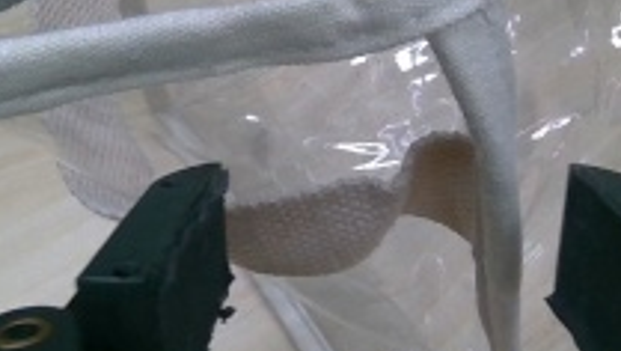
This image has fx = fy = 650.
Looking at this photo, would you say pixel (x=542, y=1) is nearer to the camera than pixel (x=10, y=60)? (Y/N)
N
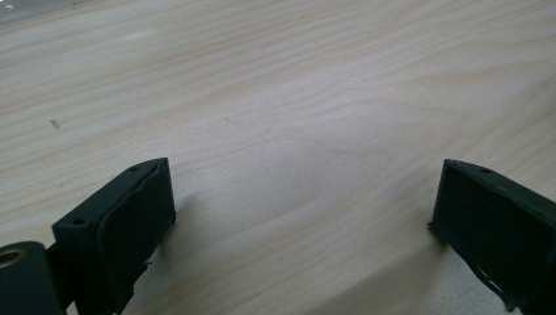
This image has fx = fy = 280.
Looking at this photo, would you say pixel (x=317, y=259) is nearer to the camera than pixel (x=135, y=260)? (Y/N)
N
